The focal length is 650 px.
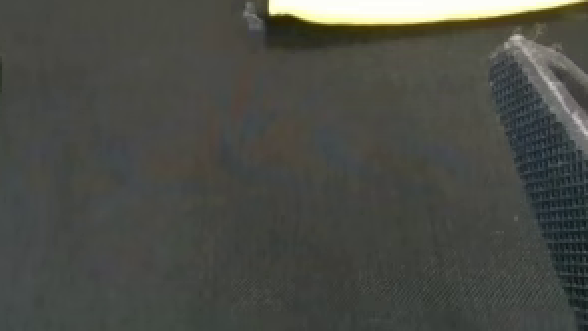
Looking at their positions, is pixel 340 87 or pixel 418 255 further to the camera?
pixel 340 87

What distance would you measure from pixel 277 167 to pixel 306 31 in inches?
4.31

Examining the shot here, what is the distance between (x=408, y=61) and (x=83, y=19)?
0.706 ft

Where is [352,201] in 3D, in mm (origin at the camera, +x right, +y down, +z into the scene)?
(29, 19, 359)

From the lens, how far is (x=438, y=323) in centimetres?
32.7

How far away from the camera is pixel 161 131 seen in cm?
37.3

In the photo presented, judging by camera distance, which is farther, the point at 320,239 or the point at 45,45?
the point at 45,45

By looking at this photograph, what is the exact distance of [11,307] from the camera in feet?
1.01

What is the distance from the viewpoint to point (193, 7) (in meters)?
0.43

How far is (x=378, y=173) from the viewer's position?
0.37m

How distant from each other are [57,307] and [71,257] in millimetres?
27

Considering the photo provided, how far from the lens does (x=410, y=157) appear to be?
0.38m

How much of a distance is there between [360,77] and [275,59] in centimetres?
5.3

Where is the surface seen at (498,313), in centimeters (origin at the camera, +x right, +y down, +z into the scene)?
(9.5, 7.0, 33.2)

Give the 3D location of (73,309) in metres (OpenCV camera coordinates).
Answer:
(-0.108, 0.071, 0.310)

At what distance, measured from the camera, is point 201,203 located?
350mm

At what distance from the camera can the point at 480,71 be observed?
41.9 cm

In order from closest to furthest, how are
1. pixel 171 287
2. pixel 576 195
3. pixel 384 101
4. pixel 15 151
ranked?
1. pixel 576 195
2. pixel 171 287
3. pixel 15 151
4. pixel 384 101

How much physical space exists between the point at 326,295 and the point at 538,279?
0.344 feet

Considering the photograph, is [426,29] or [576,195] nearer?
[576,195]

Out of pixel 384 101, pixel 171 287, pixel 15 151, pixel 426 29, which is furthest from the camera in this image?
pixel 426 29

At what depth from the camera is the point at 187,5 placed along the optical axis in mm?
435

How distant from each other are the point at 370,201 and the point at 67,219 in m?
0.16
